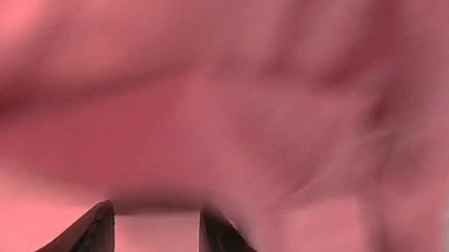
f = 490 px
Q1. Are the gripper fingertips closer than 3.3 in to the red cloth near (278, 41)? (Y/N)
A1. Y.

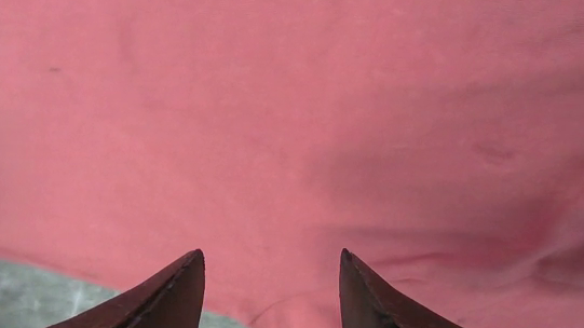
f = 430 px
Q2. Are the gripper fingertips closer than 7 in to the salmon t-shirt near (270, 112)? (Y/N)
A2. Y.

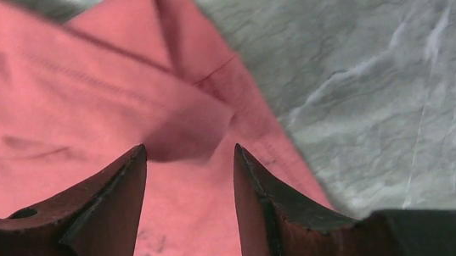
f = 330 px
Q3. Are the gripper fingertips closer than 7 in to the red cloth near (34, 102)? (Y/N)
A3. Y.

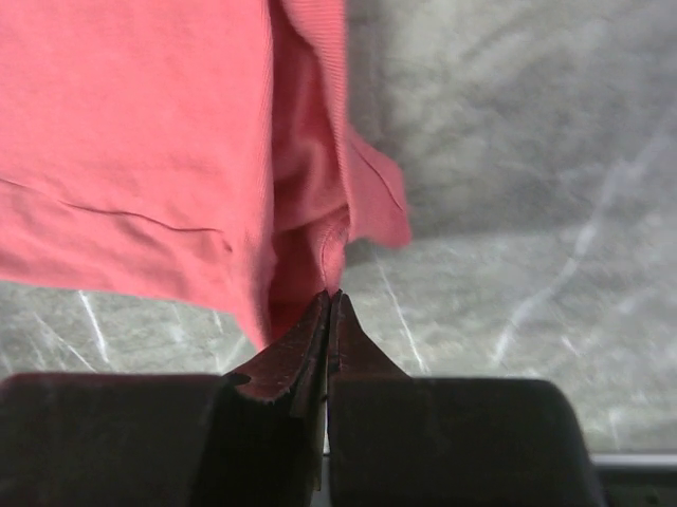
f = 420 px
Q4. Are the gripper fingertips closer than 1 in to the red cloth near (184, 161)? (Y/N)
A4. N.

